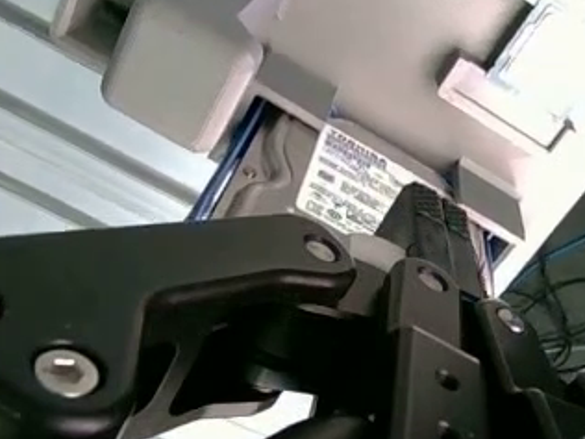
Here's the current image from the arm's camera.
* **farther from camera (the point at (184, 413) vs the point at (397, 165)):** point at (397, 165)
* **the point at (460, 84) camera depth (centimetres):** 29.0
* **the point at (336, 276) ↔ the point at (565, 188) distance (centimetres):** 23.3
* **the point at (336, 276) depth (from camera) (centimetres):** 11.1
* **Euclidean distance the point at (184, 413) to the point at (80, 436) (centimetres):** 3.5
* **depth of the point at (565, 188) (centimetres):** 31.3
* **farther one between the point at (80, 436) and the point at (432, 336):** point at (432, 336)
